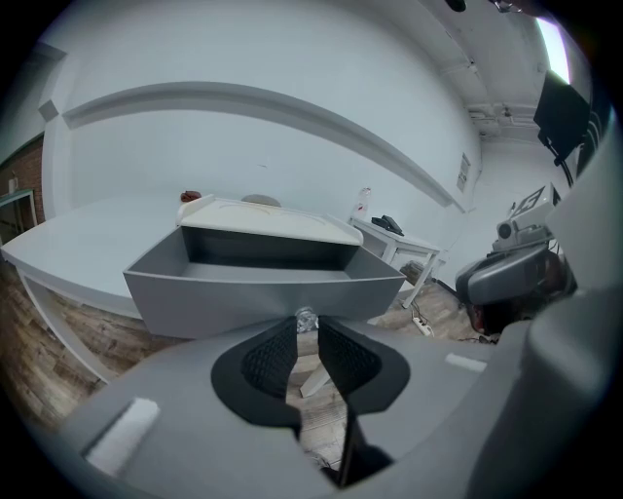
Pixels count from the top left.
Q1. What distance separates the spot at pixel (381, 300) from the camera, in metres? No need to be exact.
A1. ~0.14 metres.

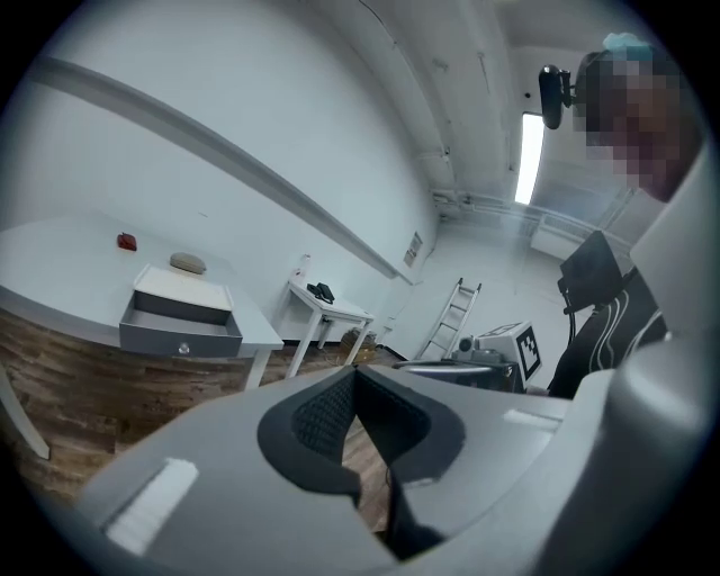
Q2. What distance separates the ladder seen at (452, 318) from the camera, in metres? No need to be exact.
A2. ~2.75 metres.

